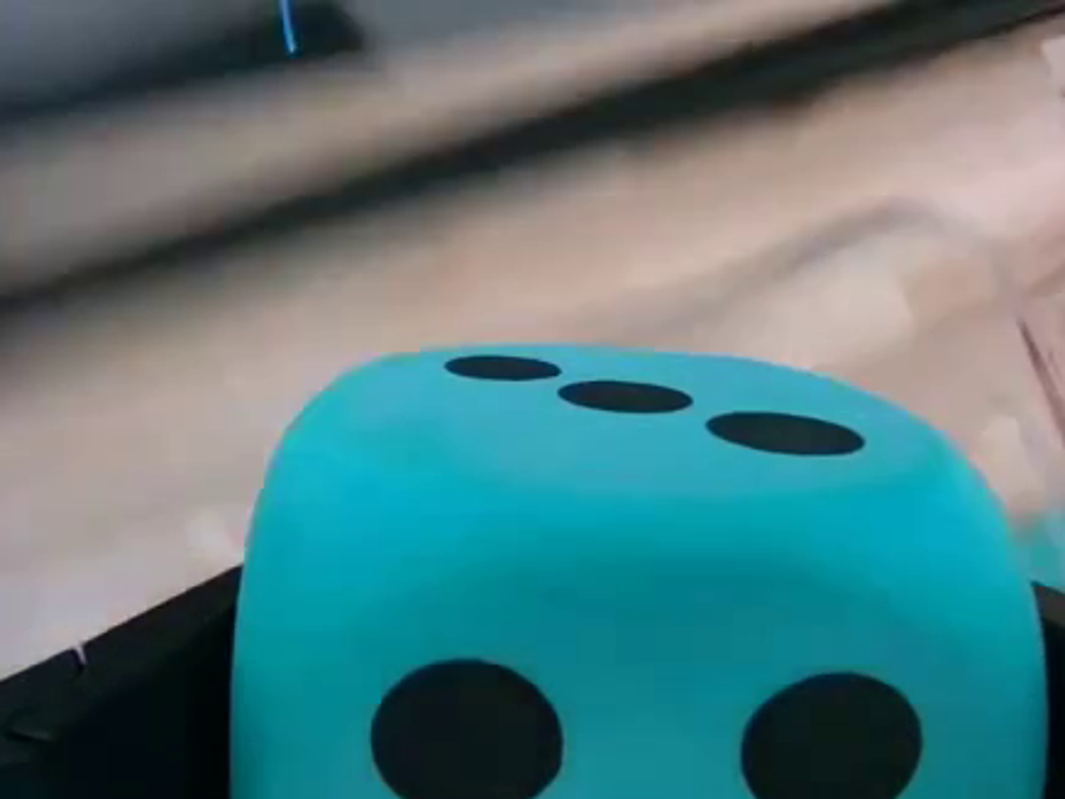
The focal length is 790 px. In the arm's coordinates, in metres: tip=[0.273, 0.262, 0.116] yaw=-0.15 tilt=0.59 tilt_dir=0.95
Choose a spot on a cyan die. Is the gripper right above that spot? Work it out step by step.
Cyan die: at (638, 643)
Spot straight below the gripper: (615, 585)
Offset right in the picture ≈ -0.013 m (as if seen from straight overhead; perspective puts the point's pixel right of the landing spot)
Offset up in the picture ≈ -0.005 m
Picture right, in the arm's axes = (cos(yaw), sin(yaw)) = (cos(-0.15), sin(-0.15)) = (0.989, -0.149)
Picture up, in the arm's axes = (-sin(yaw), cos(yaw)) = (0.149, 0.989)
Move = offset right × picture right + offset up × picture up = -0.013 × (0.989, -0.149) + (-0.005) × (0.149, 0.989) = (-0.014, -0.003) m
Target = tip + move = (0.273, 0.262) + (-0.014, -0.003) = (0.259, 0.259) m
Distance to move = √((-0.014)² + (-0.003)²) = 0.014 m
Lined up (within 0.02 m)? 0.014 < 0.02, so yes
